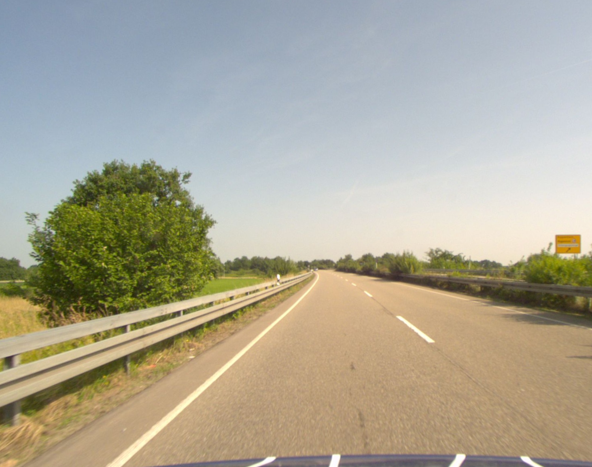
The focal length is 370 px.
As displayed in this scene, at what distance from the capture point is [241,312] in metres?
12.6

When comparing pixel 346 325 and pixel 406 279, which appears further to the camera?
pixel 406 279

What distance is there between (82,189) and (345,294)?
33.6 meters

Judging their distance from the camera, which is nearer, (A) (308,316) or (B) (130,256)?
(B) (130,256)

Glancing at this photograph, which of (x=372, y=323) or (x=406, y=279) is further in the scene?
(x=406, y=279)

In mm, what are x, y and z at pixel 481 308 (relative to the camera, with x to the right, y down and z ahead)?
(6771, 2717, 12536)

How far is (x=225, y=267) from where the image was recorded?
4789 cm

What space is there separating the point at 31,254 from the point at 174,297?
444 cm

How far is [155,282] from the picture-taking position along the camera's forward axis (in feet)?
36.1

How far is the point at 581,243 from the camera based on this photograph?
99.6 feet

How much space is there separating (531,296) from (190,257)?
40.4 ft

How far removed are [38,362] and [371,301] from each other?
14.5 m

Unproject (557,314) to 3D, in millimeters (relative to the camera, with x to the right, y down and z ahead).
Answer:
(8385, 2554, 10718)

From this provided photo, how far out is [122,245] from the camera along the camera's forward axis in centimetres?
1212

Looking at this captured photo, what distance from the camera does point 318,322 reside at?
36.0ft

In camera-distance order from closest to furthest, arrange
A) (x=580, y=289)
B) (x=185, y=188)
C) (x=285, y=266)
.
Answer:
(x=580, y=289), (x=185, y=188), (x=285, y=266)

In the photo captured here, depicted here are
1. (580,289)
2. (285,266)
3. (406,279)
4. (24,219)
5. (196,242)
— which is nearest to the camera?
(580,289)

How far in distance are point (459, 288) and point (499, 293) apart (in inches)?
199

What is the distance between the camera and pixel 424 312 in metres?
12.2

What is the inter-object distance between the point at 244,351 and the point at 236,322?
4121 millimetres

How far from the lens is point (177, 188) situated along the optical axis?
139 feet

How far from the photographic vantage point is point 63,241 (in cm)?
1047

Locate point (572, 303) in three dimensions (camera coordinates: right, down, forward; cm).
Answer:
(886, 221, 1071)
